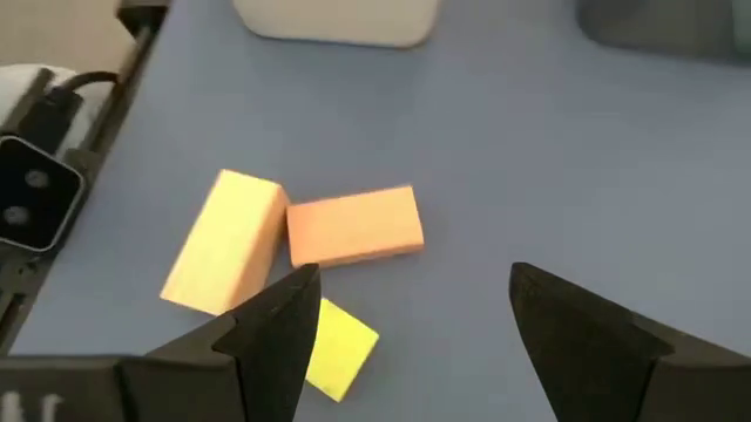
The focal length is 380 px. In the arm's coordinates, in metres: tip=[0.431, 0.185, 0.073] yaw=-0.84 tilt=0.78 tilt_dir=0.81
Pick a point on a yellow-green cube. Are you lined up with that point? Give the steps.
Yellow-green cube: pixel (345, 338)
Where the gripper would land if it went straight down: (411, 315)
Offset right in the image ≈ -0.026 m
Offset up in the image ≈ -0.011 m
Image right, in the arm's axes = (cos(yaw), sin(yaw)) = (cos(-0.84), sin(-0.84)) = (0.667, -0.745)
Image up, in the arm's axes = (-sin(yaw), cos(yaw)) = (0.745, 0.667)
Move = offset right × image right + offset up × image up = -0.026 × (0.667, -0.745) + (-0.011) × (0.745, 0.667) = (-0.026, 0.012) m
Target = tip + move = (0.431, 0.185) + (-0.026, 0.012) = (0.405, 0.197) m
Distance to move = √((-0.026)² + 0.012²) = 0.029 m
Lined up (within 0.02 m)? 0.029 ≥ 0.02, so no
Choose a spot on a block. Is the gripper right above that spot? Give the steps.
Block: pixel (223, 264)
Where the gripper would land if it went straight down: (411, 315)
Offset right in the image ≈ -0.075 m
Offset up in the image ≈ 0.016 m
Image right, in the arm's axes = (cos(yaw), sin(yaw)) = (cos(-0.84), sin(-0.84)) = (0.667, -0.745)
Image up, in the arm's axes = (-sin(yaw), cos(yaw)) = (0.745, 0.667)
Move = offset right × image right + offset up × image up = -0.075 × (0.667, -0.745) + 0.016 × (0.745, 0.667) = (-0.038, 0.067) m
Target = tip + move = (0.431, 0.185) + (-0.038, 0.067) = (0.393, 0.252) m
Distance to move = √((-0.038)² + 0.067²) = 0.077 m
Lined up (within 0.02 m)? 0.077 ≥ 0.02, so no
